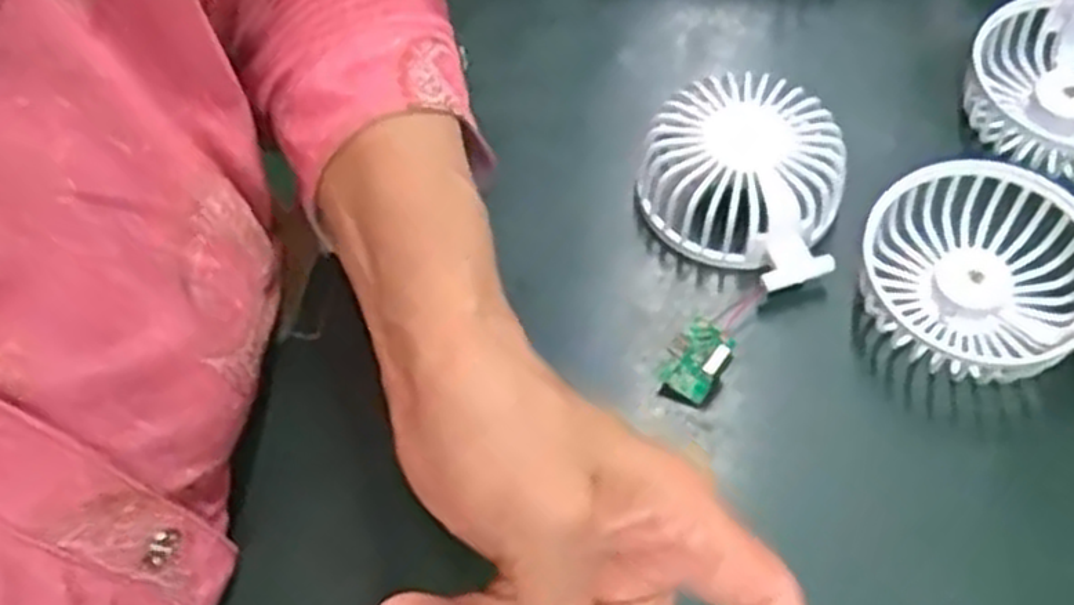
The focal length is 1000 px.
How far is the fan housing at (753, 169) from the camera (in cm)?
42.7
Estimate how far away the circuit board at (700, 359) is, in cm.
39.6
